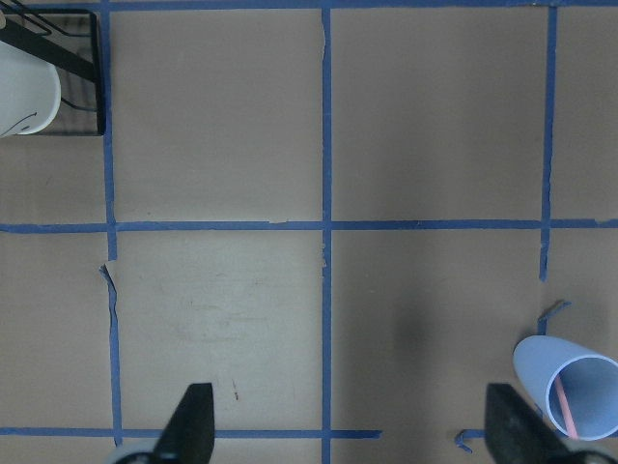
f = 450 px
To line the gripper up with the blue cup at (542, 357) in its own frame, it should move 22 cm right and 10 cm down.
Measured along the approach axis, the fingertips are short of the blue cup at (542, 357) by 28 cm.
